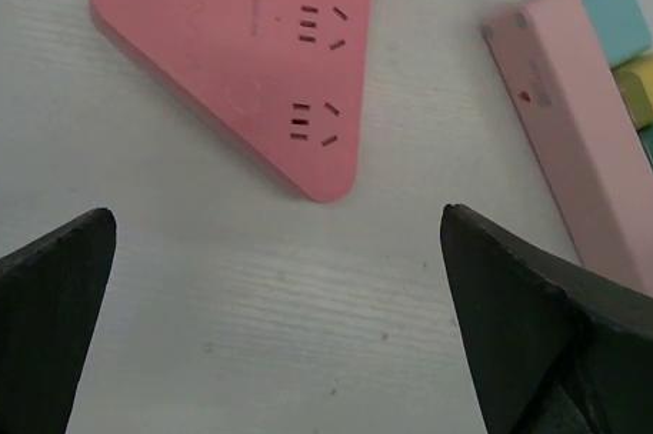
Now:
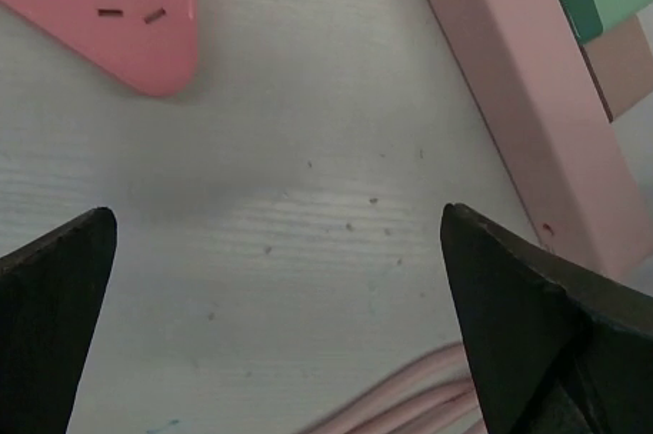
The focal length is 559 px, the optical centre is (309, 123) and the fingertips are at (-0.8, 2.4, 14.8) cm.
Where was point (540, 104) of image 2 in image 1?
[627, 230]
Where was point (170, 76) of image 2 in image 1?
[336, 187]
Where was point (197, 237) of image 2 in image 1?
[328, 320]
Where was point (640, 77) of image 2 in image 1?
out of view
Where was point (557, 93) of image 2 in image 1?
[641, 222]
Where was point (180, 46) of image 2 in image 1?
[344, 164]
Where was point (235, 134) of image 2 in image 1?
[368, 236]
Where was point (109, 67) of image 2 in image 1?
[293, 178]
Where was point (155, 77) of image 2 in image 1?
[325, 187]
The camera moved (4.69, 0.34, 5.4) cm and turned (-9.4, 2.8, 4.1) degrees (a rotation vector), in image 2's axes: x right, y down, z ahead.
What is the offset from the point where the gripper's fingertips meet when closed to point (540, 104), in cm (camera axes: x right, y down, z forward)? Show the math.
Match in image 1: (627, 230)
Lens distortion: small
Without the rotation = (627, 230) rotated by (9.4, -2.8, -4.1) degrees = (591, 115)
Disparity in x = 591 − 540 = 51 px
Pixels from centre = 591 − 309 = 282 px
Depth = (focal length × move right − pixels from centre × move ahead) ÷ disparity = (559 × 4.69 − 282 × 5.4) ÷ 51 = (2621.71 − 1522.8) ÷ 51 = 1098.91 ÷ 51 = 21.5 cm
Right of the camera = (x − centre x) × depth ÷ focal length = (540 − 309) × 21.5 ÷ 559 = 8.9 cm
Down from the camera = (y − centre y) × depth ÷ focal length = (104 − 123) × 21.5 ÷ 559 = -0.7 cm
From the fingertips = (right, down, depth) − fingertips = (8.9, -0.7, 21.5) − (-0.8, 2.4, 14.8) = (9.7, -3.1, 6.7) cm
Is that point where the fingertips would close? no
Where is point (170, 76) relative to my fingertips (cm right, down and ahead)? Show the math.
Match in image 1: (336, 187)
Lens distortion: small
Without the rotation = (336, 187) rotated by (9.4, -2.8, -4.1) degrees = (310, 94)
Disparity in x = 310 − 170 = 140 px
Pixels from centre = 310 − 309 = 1 px
Depth = (focal length × move right − pixels from centre × move ahead) ÷ disparity = (559 × 4.69 − 1 × 5.4) ÷ 140 = (2621.71 − 5.4) ÷ 140 = 2616.31 ÷ 140 = 18.7 cm
Right of the camera = (x − centre x) × depth ÷ focal length = (170 − 309) × 18.7 ÷ 559 = -4.6 cm
Down from the camera = (y − centre y) × depth ÷ focal length = (76 − 123) × 18.7 ÷ 559 = -1.6 cm
From the fingertips = (right, down, depth) − fingertips = (-4.6, -1.6, 18.7) − (-0.8, 2.4, 14.8) = (-3.8, -4.0, 3.9) cm
Is that point where the fingertips would close? no
